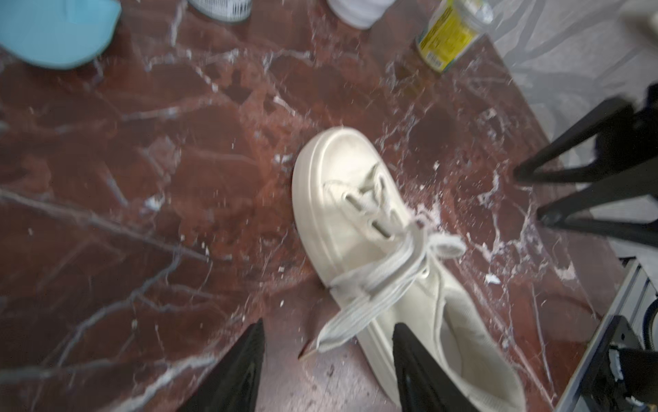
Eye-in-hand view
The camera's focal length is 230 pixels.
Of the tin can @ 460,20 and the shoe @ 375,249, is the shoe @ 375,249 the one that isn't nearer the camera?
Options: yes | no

no

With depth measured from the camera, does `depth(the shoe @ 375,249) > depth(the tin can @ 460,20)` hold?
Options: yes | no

no

